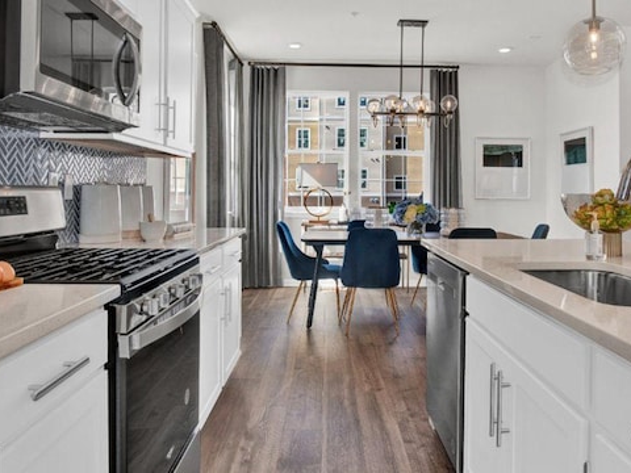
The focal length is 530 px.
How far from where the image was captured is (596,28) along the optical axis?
2.29 metres

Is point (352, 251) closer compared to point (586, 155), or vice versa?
point (352, 251)

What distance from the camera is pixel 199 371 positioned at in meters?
2.22

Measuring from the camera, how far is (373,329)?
4.39m

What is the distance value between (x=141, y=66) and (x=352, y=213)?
3.86 metres

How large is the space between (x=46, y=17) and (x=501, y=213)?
610 centimetres

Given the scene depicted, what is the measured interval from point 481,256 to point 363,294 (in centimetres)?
404

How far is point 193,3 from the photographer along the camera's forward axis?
15.2 feet

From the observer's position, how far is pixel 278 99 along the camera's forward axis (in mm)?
6557

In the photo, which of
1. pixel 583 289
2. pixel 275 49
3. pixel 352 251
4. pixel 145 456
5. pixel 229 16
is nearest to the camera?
pixel 145 456

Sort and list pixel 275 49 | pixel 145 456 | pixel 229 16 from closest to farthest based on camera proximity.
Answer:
pixel 145 456 < pixel 229 16 < pixel 275 49

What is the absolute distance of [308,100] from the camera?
22.3 ft

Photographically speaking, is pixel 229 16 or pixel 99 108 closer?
pixel 99 108

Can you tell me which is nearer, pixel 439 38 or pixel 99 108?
pixel 99 108

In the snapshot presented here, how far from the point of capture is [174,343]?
1750 millimetres

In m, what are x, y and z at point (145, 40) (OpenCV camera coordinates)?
(-0.77, -0.89, 2.45)

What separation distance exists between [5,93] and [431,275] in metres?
1.74

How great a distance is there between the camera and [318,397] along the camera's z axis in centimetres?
288

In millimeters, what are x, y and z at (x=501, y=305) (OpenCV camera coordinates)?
(531, 197, 1483)

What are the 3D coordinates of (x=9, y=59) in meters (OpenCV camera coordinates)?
(-0.82, -0.48, 1.47)

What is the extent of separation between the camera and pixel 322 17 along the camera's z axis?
197 inches

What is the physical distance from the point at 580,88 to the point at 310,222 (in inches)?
136

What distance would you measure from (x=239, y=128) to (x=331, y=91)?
1.27 metres
